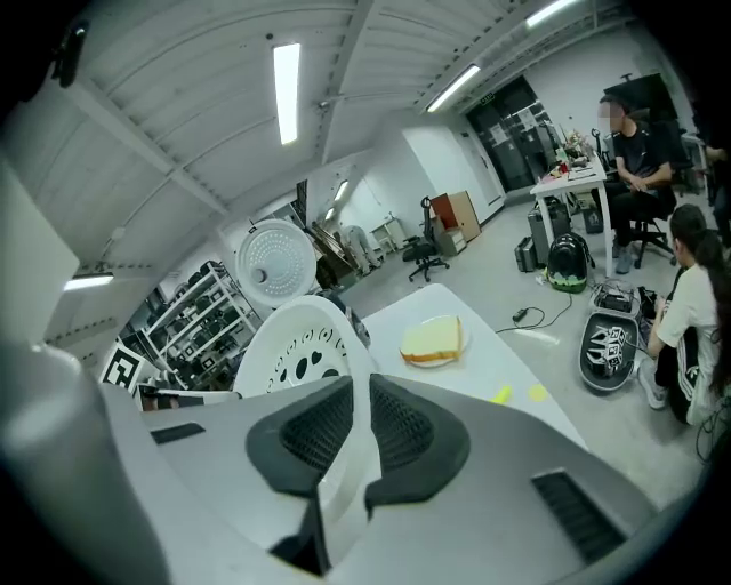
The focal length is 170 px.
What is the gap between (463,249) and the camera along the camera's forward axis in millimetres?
2615

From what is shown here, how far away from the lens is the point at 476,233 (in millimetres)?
2807

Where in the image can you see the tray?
(299, 349)

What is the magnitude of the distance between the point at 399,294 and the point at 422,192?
2005 mm

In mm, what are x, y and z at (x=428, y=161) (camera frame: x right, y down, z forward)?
(1193, -2296, 2559)

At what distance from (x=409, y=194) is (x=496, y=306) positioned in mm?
2843

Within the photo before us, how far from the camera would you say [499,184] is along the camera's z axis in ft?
10.33

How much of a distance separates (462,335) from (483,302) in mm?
1427

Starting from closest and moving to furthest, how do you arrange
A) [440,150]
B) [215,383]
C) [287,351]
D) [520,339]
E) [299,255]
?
[287,351], [299,255], [520,339], [215,383], [440,150]

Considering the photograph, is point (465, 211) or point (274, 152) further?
point (465, 211)

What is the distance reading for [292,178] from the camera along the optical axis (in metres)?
2.80

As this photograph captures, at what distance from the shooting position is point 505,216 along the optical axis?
281.6 centimetres

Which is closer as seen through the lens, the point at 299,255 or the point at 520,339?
the point at 299,255

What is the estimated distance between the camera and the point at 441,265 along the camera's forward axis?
8.415 ft

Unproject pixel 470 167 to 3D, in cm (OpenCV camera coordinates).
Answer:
(229.3, -261.0, 286.2)

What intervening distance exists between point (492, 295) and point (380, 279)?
8.039ft

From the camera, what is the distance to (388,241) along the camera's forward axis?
418.2cm

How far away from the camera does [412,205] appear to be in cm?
327.1
